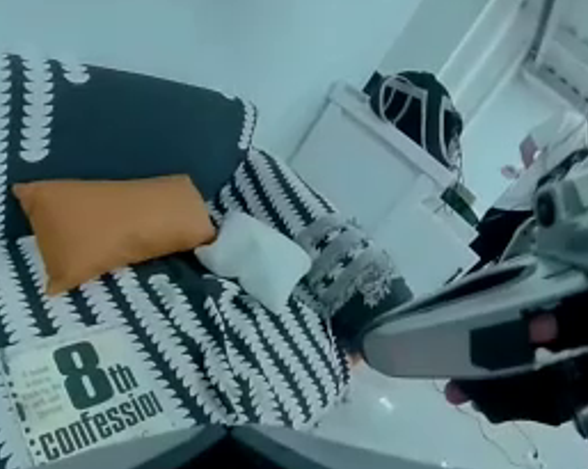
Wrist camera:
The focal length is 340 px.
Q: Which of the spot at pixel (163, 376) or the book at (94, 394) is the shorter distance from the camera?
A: the book at (94, 394)
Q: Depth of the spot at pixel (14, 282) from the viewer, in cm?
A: 42.0 cm
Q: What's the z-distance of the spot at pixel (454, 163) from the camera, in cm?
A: 123.6 cm
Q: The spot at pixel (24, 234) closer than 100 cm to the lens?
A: yes
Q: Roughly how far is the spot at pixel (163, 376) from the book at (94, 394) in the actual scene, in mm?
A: 124 mm
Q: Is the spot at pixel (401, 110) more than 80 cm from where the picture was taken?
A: yes
